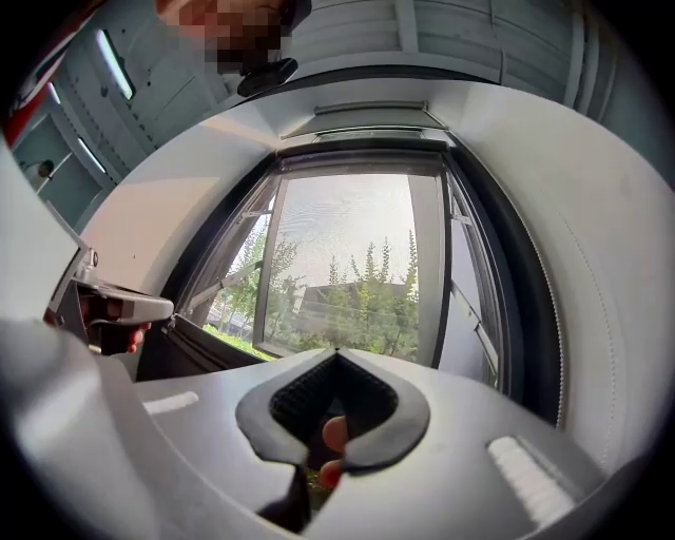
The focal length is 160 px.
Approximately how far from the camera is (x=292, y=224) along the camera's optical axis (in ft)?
2.123

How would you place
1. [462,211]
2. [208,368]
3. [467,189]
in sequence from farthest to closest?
[462,211], [467,189], [208,368]

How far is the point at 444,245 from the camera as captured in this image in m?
0.455

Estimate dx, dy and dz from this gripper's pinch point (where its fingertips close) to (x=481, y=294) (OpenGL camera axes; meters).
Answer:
(0.345, -0.006, -0.190)

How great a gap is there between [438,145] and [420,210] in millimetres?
263

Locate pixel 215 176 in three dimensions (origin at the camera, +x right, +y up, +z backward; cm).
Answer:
(-36.9, 28.4, -37.8)

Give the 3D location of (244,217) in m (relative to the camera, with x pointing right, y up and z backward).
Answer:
(-0.326, 0.183, -0.504)

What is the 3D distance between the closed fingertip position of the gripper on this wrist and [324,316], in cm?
48.6

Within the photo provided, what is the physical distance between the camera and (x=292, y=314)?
60.5 cm

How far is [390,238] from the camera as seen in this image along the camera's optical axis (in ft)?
1.803

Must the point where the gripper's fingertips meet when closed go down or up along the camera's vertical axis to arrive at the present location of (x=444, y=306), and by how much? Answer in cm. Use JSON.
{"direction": "down", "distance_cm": 6.0}

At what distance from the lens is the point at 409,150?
476 mm

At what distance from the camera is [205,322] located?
0.405 meters

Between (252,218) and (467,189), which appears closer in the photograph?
(467,189)

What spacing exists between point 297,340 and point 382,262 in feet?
1.434

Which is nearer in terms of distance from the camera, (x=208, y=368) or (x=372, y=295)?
(x=208, y=368)

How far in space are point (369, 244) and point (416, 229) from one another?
177 mm

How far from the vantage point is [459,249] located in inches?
16.29

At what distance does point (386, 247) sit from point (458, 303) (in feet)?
0.959

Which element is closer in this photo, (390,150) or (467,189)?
(467,189)

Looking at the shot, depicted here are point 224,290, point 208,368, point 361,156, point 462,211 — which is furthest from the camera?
point 361,156

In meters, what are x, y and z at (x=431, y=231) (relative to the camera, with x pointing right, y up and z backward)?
(0.340, 0.137, -0.515)

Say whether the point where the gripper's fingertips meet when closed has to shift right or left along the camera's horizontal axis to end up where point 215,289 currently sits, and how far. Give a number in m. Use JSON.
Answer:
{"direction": "left", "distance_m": 0.369}

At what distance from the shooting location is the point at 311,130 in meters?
0.605

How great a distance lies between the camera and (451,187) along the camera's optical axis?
423 mm

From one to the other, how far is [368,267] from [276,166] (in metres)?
0.581

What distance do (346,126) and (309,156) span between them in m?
0.225
